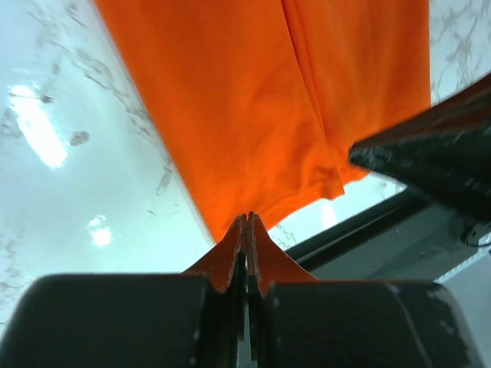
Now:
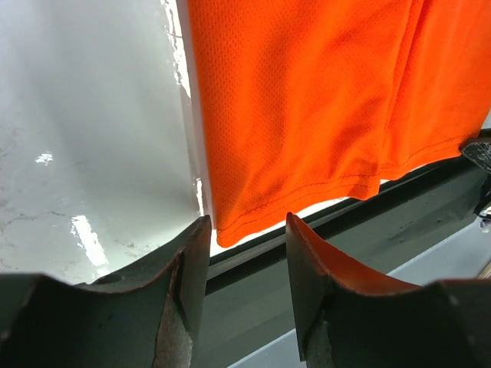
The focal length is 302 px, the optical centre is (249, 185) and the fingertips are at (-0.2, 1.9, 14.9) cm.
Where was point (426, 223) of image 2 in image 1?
[405, 259]
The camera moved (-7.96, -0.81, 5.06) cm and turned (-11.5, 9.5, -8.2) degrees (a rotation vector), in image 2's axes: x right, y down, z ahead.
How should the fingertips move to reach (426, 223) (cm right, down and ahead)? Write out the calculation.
In image 1: (405, 259)
Lens distortion: small
Corrected for the turn = (405, 259) rotated by (11.5, -9.5, 8.2) degrees = (336, 210)
Disparity in x = 336 - 426 = -90 px
Pixels from centre = 336 - 249 = 87 px
Depth = (focal length · move right - pixels from centre · move ahead) / disparity = (302 · (-7.96) - 87 · 5.06) / (-90) = (-2403.92 - 440.22) / (-90) = -2844.14 / (-90) = 31.6 cm
Right of the camera ≈ 18.7 cm
Down from the camera ≈ 4.1 cm
From the fingertips = (right, down, depth) - fingertips = (18.7, 4.1, 31.6) - (-0.2, 1.9, 14.9) = (18.9, 2.2, 16.7) cm
Would the fingertips close on that exact spot? no
